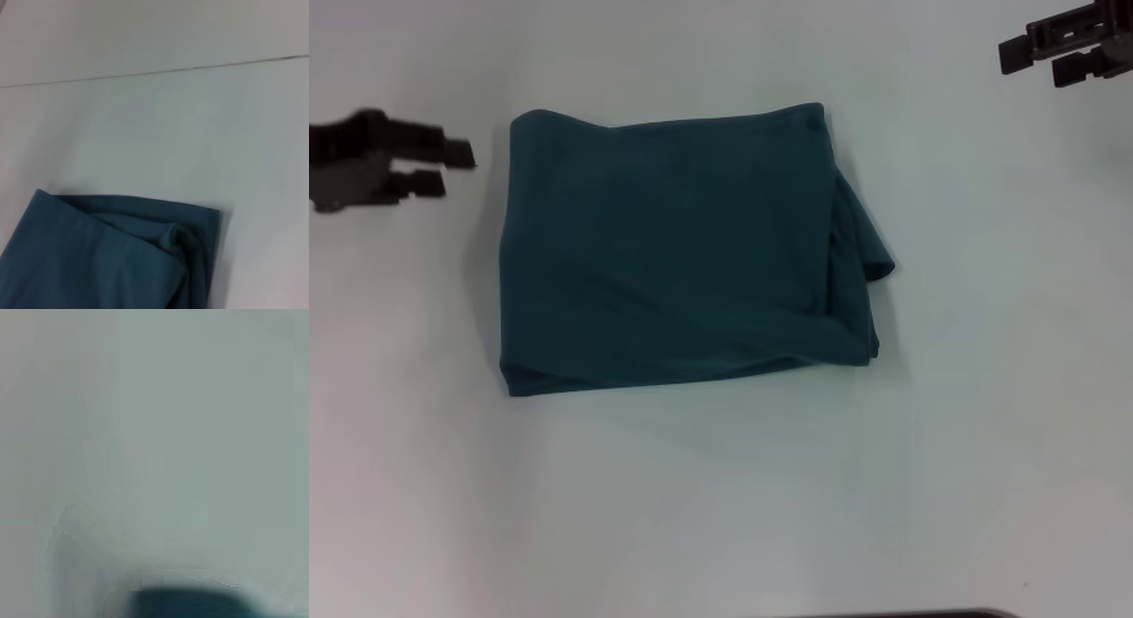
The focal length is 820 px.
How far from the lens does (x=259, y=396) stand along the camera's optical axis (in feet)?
1.308

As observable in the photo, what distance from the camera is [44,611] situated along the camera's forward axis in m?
0.261

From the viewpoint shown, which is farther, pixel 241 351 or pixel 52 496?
pixel 241 351

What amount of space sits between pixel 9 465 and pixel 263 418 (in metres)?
0.159

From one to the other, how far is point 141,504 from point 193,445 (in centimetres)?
4.7

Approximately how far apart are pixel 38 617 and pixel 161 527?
2.85 inches

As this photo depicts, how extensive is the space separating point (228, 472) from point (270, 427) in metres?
0.049

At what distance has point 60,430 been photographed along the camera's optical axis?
295 mm

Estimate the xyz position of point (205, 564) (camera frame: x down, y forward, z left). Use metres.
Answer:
(0.040, 0.325, -0.020)

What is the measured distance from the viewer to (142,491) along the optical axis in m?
0.315

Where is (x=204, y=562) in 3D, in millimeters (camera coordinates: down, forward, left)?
(40, 325, -20)

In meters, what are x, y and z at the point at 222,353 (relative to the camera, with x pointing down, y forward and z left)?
(-0.052, 0.388, -0.032)

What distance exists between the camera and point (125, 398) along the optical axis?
12.87 inches

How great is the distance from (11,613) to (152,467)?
0.311 feet

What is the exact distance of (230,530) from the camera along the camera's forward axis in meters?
0.345

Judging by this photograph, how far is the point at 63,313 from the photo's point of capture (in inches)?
12.49

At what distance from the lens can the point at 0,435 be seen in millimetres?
274

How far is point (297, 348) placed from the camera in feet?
1.449

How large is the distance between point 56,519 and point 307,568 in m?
0.145

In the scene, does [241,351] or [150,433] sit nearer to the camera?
[150,433]
